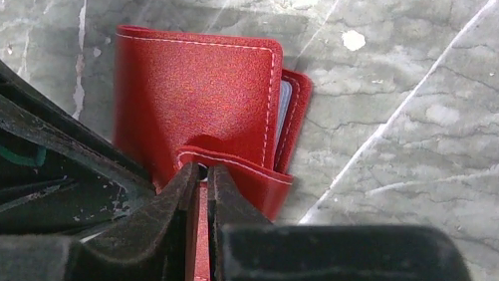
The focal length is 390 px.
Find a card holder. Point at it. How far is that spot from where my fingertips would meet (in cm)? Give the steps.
Where the fingertips would meet: at (211, 168), depth ≈ 14.9 cm
Card holder: at (192, 92), depth ≈ 14.7 cm
Forward = object depth - fingertip depth = 14.7 - 14.9 = -0.2 cm
Right of the fingertips ≈ -0.7 cm
Down from the fingertips ≈ -2.9 cm
Distance = sqrt(forward^2 + right^2 + down^2) = sqrt((-0.2)^2 + (-0.7)^2 + (-2.9)^2) = 3.0 cm
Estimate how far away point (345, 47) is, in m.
0.141
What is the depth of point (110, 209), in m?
0.145
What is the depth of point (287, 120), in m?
0.150
